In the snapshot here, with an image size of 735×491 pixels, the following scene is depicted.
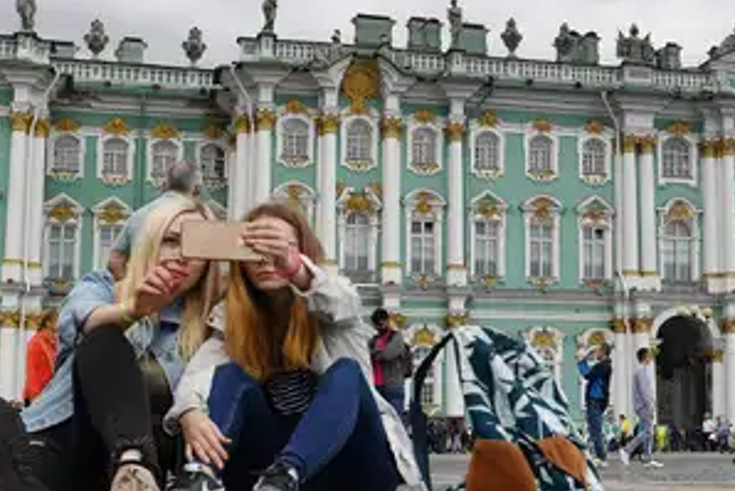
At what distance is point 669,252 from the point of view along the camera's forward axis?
1837 inches

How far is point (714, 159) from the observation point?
4677cm

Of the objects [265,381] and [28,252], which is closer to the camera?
[265,381]

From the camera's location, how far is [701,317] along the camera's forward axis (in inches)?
1805

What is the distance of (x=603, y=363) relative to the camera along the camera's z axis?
71.1 ft

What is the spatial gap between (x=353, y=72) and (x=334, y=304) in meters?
39.8

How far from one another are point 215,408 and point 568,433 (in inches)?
57.1

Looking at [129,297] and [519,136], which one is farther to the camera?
[519,136]

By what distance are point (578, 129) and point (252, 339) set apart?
1639 inches

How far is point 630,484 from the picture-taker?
14.5 meters

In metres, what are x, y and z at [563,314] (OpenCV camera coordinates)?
(6.04, 2.14, 46.02)

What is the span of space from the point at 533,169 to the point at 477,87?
124 inches

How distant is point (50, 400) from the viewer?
6.05m

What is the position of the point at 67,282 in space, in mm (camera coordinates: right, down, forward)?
(-8916, 1114, 46767)

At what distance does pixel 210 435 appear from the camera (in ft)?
19.7

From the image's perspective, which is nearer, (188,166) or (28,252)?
(188,166)

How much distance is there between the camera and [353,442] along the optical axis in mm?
6631

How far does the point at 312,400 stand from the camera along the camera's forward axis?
625 cm

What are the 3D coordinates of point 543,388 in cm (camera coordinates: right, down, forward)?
(72, 58, 607)

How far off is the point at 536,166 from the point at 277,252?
136 feet

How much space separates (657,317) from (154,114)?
660 inches
